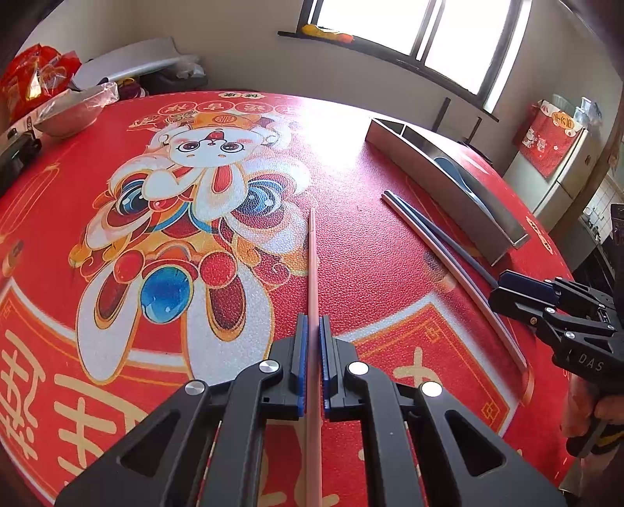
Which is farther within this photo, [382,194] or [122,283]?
[382,194]

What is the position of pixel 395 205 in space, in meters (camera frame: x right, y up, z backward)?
(0.086, 0.054, -0.227)

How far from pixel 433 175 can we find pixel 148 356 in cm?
32.2

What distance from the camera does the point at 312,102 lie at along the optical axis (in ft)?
1.472

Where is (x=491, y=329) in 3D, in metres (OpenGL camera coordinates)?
(0.157, -0.060, -0.157)

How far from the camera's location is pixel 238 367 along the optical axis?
109 mm

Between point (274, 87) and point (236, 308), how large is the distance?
1231 mm

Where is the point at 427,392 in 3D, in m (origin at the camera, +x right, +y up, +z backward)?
(0.038, -0.044, -0.063)

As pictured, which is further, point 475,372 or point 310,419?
point 475,372

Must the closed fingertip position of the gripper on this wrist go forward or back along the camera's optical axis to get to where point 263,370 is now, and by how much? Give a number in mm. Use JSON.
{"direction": "back", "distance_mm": 53}

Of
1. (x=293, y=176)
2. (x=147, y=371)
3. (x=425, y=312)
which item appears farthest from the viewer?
(x=293, y=176)

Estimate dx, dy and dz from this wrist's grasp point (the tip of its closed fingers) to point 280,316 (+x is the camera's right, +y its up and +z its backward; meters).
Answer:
(-0.017, 0.003, -0.003)

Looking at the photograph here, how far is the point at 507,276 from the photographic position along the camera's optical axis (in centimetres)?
14.8

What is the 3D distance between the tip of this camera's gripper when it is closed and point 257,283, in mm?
40

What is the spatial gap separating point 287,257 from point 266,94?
18.41 inches

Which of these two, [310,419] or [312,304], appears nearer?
[310,419]

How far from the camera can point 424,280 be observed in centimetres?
17.5

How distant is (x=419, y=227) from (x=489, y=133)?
1.839 meters

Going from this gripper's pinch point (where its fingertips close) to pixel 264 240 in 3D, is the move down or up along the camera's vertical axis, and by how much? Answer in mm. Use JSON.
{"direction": "up", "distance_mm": 48}

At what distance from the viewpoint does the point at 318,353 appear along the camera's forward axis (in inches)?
4.64

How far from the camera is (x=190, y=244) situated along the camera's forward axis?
0.150m

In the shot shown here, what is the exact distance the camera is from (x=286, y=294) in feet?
0.469

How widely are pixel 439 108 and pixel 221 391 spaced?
1659mm

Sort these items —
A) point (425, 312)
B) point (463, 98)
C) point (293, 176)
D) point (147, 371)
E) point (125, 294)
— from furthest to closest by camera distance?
point (463, 98) → point (293, 176) → point (425, 312) → point (125, 294) → point (147, 371)

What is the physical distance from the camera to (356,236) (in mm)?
189

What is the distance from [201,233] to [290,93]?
118.6 centimetres

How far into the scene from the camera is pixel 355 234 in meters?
0.190
